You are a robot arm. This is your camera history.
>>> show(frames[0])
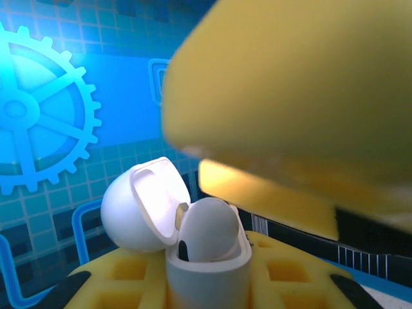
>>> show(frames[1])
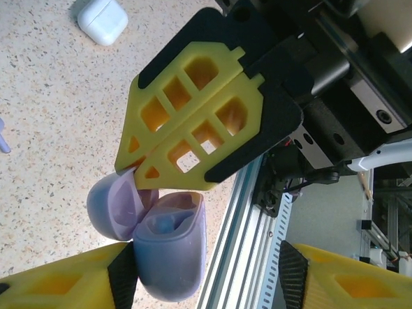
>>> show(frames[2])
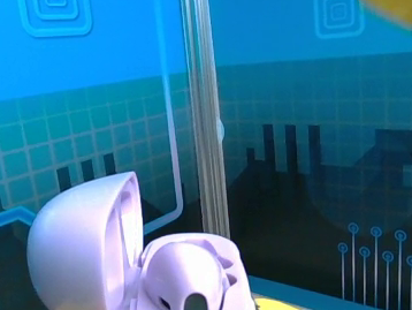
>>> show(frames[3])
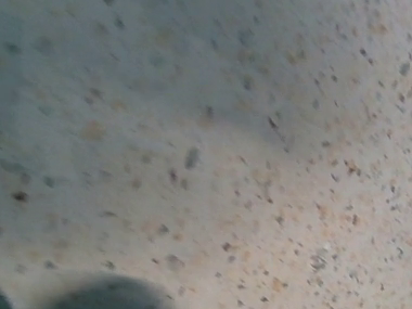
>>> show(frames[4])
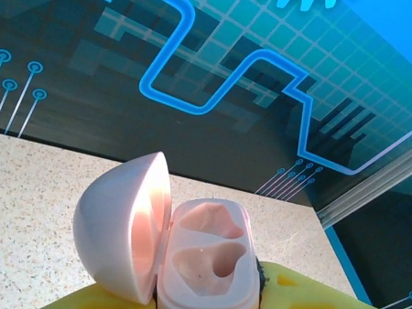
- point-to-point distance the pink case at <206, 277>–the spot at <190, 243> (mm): 8
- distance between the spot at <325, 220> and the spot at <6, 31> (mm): 842
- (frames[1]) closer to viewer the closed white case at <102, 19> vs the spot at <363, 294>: spot at <363, 294>
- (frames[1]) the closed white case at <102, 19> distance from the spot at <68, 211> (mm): 213
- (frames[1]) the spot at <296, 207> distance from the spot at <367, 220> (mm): 396
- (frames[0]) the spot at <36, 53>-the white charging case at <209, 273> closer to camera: white charging case at <209, 273>
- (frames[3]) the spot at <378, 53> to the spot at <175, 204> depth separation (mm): 28
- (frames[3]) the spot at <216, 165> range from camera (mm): 113
